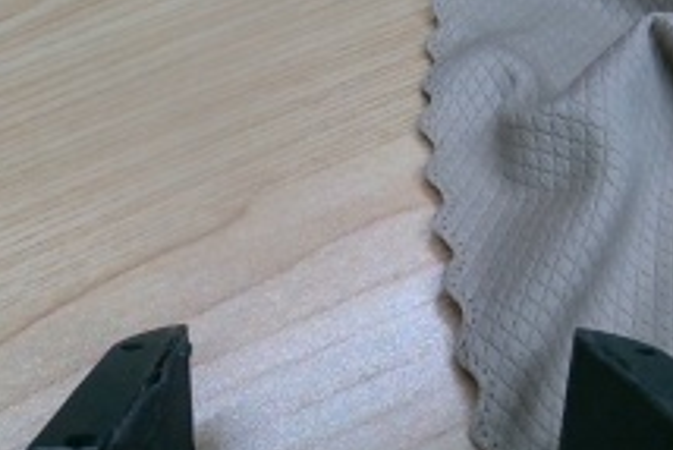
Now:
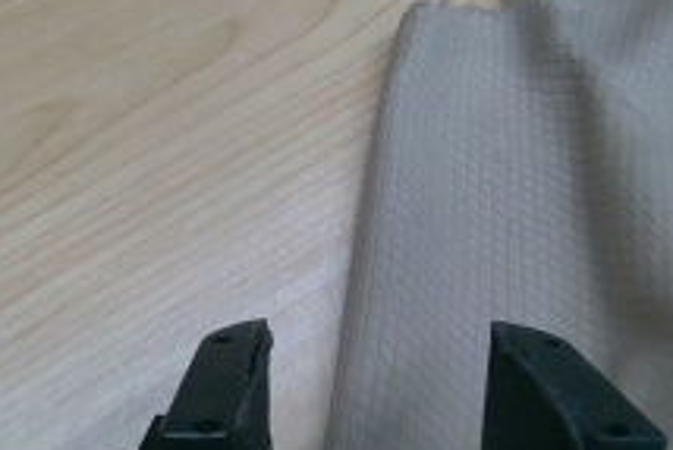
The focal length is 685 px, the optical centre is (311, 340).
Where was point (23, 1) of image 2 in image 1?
out of view
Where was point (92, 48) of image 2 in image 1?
out of view
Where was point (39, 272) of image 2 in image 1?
[172, 32]
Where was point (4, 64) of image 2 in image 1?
out of view
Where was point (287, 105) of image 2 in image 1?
out of view
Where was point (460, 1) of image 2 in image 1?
out of view
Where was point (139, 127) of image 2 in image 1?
out of view
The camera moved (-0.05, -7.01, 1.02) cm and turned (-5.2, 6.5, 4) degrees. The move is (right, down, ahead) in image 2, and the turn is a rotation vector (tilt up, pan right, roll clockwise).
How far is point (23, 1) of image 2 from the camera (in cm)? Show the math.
Same point in image 1: out of view, so can't triangulate
Depth ≈ 17.2 cm
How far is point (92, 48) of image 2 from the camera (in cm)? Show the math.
Same point in image 1: out of view, so can't triangulate
Depth ≈ 16.6 cm
